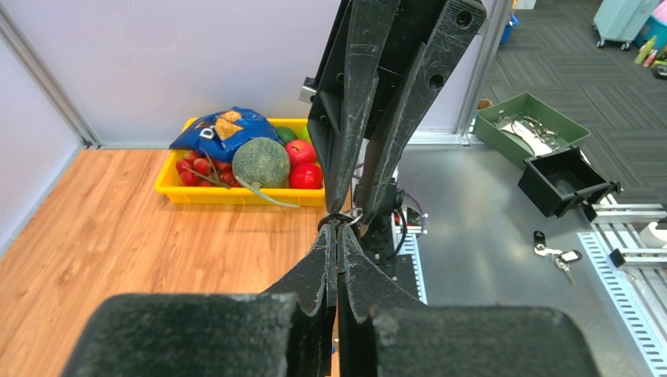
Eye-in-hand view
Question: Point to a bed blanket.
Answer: The camera can't see the bed blanket from here.

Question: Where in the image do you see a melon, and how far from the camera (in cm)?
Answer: column 262, row 161, 68.5 cm

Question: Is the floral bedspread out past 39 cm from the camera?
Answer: No floral bedspread in view, so I can't say.

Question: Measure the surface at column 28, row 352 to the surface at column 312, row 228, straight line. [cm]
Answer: About 52.0 cm.

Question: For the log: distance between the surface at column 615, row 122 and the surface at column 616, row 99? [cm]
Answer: Close to 30.6 cm.

